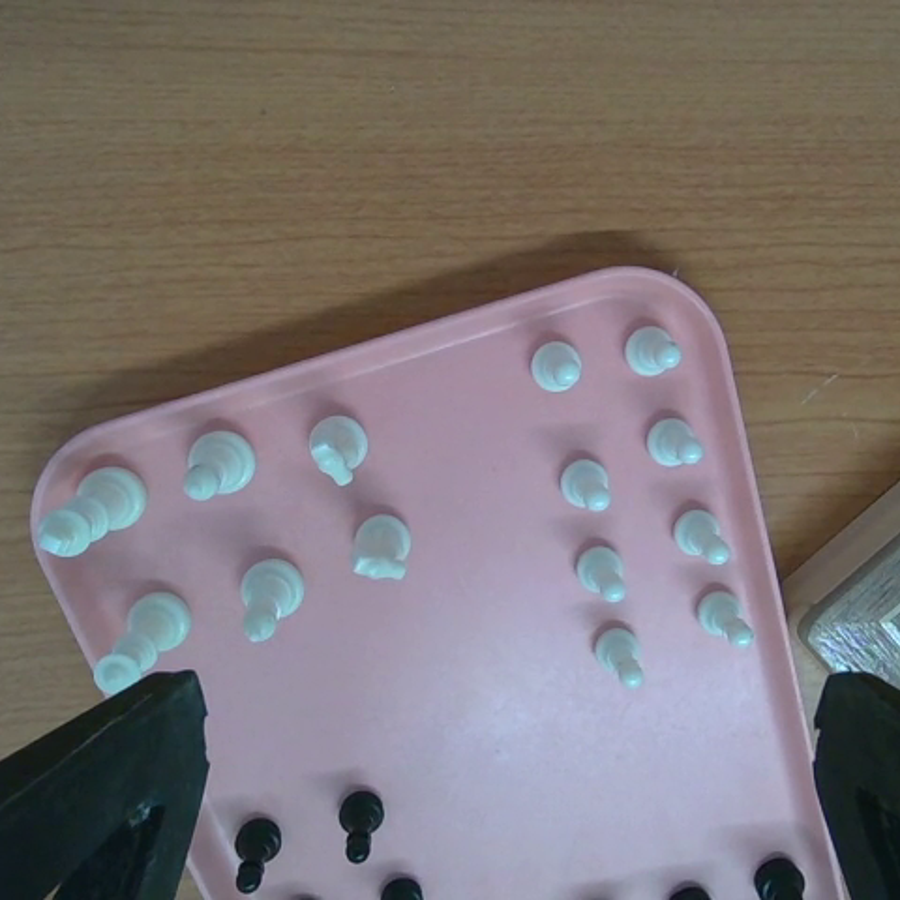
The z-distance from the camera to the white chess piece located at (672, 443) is 24 centimeters.
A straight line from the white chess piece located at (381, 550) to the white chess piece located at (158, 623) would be 8 centimeters long.
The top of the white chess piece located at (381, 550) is 3 centimeters above the tabletop.
